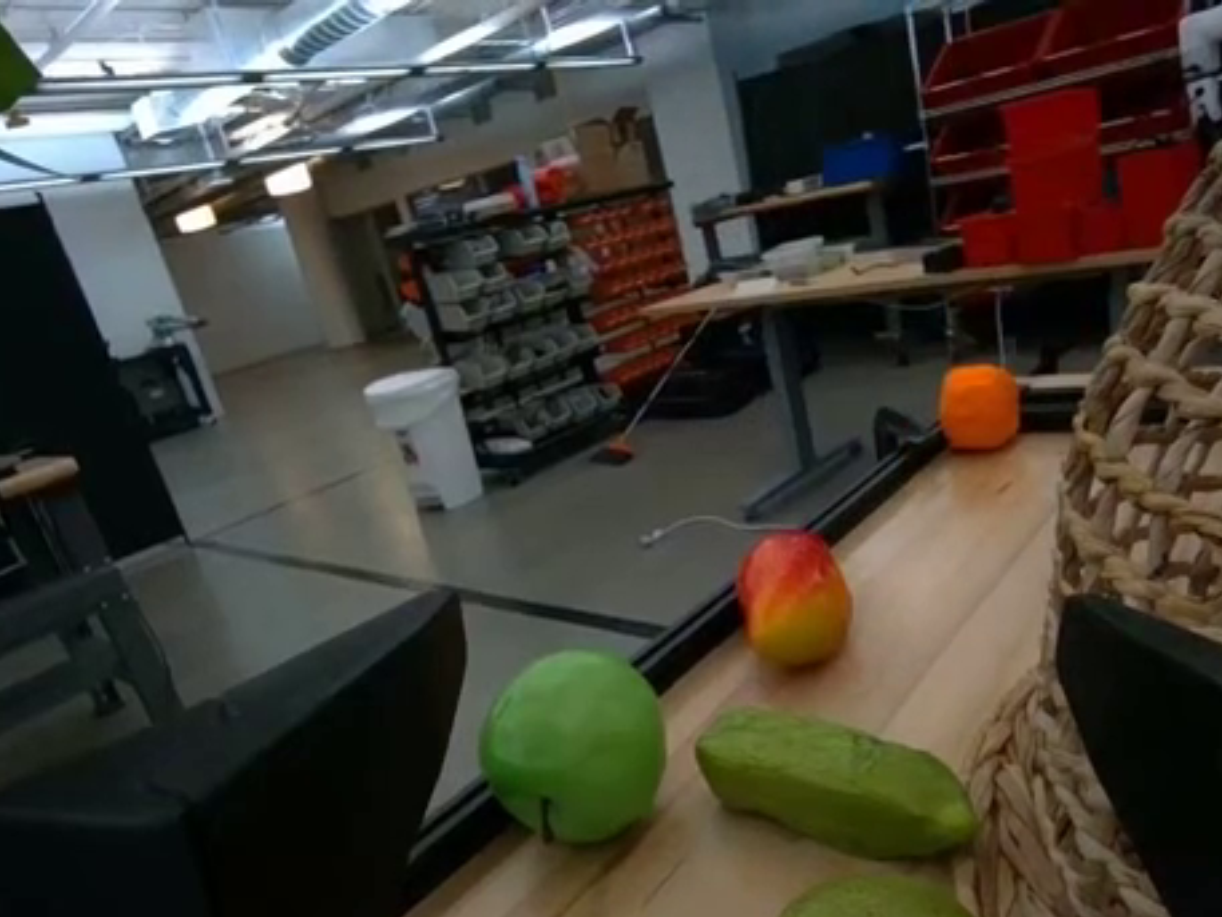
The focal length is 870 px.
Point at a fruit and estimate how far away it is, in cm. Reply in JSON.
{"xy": [573, 733], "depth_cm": 36.3}
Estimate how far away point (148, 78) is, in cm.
475.4
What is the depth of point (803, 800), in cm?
34.4
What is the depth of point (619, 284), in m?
4.671
